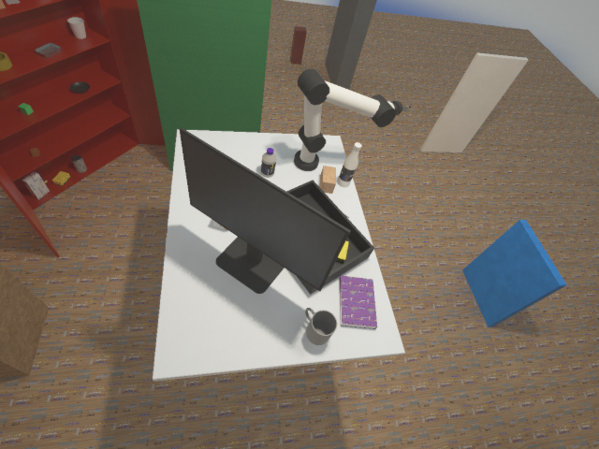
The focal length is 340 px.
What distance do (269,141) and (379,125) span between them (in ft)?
1.808

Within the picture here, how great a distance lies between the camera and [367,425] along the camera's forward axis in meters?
1.862

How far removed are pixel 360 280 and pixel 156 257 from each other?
4.876ft

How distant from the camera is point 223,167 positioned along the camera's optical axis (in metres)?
0.971

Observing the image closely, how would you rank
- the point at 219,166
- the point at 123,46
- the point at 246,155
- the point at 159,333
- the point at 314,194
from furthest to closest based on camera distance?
the point at 123,46, the point at 246,155, the point at 314,194, the point at 159,333, the point at 219,166

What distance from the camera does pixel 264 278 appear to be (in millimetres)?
1248

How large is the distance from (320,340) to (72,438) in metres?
1.402

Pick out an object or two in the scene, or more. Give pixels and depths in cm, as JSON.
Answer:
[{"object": "book", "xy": [357, 302], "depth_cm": 124.0}, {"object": "mug", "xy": [321, 325], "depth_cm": 118.7}, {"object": "bottle", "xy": [349, 166], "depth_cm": 148.8}]

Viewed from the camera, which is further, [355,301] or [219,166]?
[355,301]

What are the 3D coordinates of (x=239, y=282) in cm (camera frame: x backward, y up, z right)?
(-123.2, -20.9, -21.6)

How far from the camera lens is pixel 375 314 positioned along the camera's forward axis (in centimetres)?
122.3

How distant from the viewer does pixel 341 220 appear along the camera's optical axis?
1.416 meters

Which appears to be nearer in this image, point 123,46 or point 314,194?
point 314,194

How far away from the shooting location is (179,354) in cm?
106.3

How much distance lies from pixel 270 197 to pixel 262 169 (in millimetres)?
619

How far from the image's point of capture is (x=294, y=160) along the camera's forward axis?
1621 mm

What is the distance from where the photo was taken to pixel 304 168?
159.8 cm

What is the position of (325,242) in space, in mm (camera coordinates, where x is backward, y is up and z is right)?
(-932, -49, 70)
